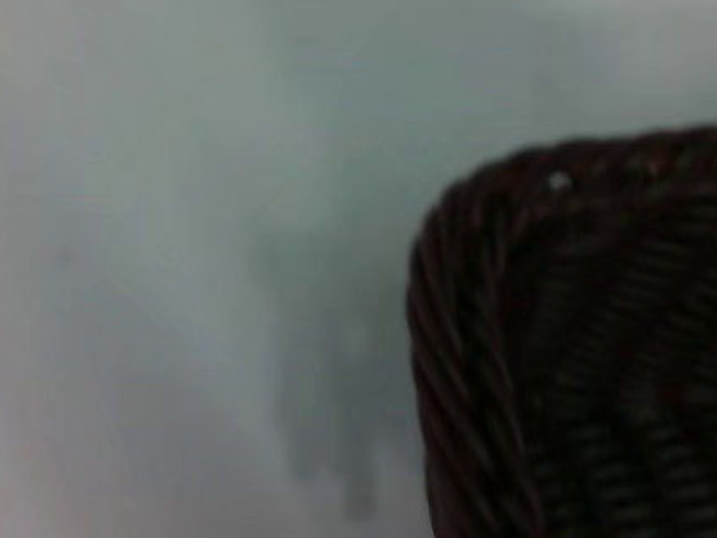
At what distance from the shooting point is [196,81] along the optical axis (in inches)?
13.52

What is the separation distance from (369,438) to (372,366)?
2.2 centimetres

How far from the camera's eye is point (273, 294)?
1.059 feet

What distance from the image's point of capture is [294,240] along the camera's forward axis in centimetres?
32.9

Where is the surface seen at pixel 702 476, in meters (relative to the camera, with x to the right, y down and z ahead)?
(0.102, 0.062, 0.318)

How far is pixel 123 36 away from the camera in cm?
34.4

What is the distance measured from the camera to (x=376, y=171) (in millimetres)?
342

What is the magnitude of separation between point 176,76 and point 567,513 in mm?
187

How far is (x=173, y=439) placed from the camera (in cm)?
30.3

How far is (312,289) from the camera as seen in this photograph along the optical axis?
32.6cm

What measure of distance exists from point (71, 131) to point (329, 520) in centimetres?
14.8

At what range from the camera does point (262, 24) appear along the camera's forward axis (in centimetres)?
35.6

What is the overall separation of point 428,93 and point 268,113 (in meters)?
0.06

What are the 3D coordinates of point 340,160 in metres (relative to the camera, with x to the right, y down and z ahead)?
(-0.006, -0.037, 0.341)

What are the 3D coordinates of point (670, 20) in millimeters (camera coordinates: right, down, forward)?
(115, -92, 385)

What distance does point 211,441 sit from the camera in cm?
30.5

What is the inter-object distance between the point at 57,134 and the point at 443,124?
0.13m
